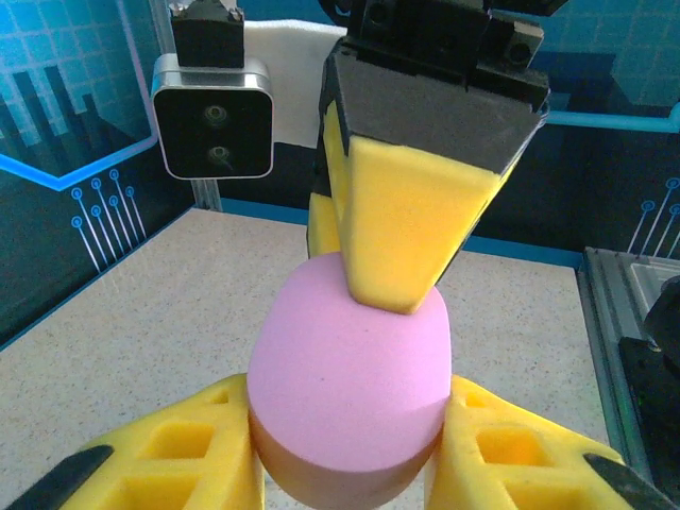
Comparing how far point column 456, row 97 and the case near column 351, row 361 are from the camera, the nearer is the case near column 351, row 361.
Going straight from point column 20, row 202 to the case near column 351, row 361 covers 635 millimetres.
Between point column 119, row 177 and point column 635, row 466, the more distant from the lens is point column 119, row 177.
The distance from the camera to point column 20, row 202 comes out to 542 millimetres.
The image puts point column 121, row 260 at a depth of 703 millimetres.
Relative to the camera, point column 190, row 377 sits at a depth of 480 millimetres.
